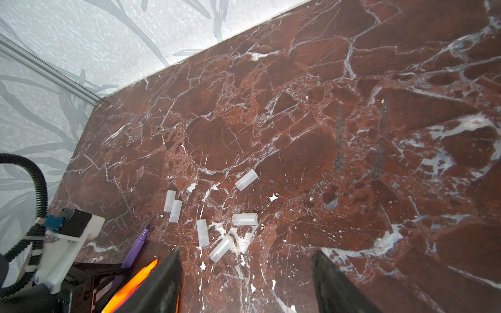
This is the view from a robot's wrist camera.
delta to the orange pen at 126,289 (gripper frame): left: 0.197 m, then down: 0.223 m, then forward: 0.104 m
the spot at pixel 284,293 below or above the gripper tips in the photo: below
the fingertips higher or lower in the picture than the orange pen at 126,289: higher
